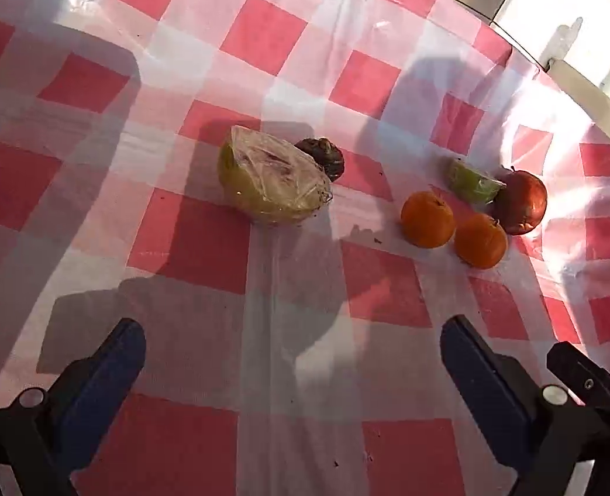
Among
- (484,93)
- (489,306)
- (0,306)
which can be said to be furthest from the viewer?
(484,93)

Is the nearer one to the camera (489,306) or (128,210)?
(128,210)

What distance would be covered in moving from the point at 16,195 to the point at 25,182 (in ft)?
0.034

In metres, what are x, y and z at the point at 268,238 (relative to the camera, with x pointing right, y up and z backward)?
(-0.020, 0.005, -0.199)

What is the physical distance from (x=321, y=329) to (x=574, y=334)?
0.970 ft

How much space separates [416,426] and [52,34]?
36.2cm

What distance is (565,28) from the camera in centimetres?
43.6

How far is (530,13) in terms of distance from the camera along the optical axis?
0.390 meters

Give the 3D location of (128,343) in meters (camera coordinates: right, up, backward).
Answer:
(-0.053, -0.030, -0.097)

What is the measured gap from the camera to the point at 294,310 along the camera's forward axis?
17.5cm

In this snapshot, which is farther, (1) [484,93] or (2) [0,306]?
(1) [484,93]

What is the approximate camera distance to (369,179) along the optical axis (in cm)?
29.0

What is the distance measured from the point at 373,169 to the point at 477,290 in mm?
135

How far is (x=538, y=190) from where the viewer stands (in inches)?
12.26

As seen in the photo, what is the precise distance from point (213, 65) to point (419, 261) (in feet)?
0.741

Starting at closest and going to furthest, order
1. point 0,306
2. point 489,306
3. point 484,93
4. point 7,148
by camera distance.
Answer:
1. point 0,306
2. point 7,148
3. point 489,306
4. point 484,93

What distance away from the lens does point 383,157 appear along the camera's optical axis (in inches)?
12.88

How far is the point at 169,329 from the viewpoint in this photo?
141mm

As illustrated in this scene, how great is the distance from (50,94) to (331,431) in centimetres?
27.4

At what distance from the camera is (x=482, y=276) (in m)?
0.272

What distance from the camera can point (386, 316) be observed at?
198mm

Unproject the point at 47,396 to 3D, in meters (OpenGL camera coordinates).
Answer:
(-0.060, -0.037, -0.064)
